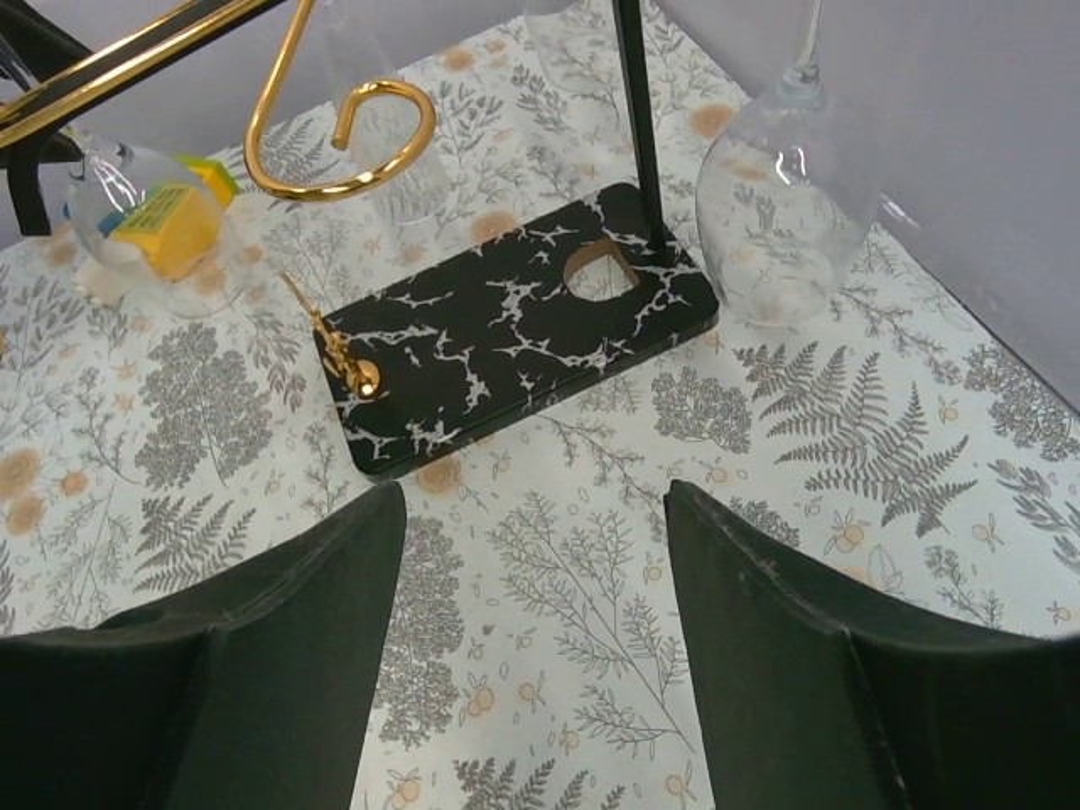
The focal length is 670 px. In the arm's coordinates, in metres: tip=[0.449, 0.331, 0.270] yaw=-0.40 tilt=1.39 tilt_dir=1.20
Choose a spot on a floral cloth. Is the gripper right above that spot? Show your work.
Floral cloth: pixel (874, 434)
Spot straight below the gripper: (608, 668)
Error right in the picture ~ 0.168 m
Error up in the picture ~ 0.130 m
Picture right, in the arm's axes = (cos(yaw), sin(yaw)) = (cos(-0.40), sin(-0.40)) = (0.921, -0.389)
Picture up, in the arm's axes = (-sin(yaw), cos(yaw)) = (0.389, 0.921)
Move = error right * picture right + error up * picture up = 0.168 * (0.921, -0.389) + 0.130 * (0.389, 0.921) = (0.205, 0.054) m
Target = tip + move = (0.449, 0.331) + (0.205, 0.054) = (0.654, 0.385) m
Length of the move = sqrt(0.205**2 + 0.054**2) = 0.212 m
Lined up (within 0.02 m)? 0.212 >= 0.02, so no
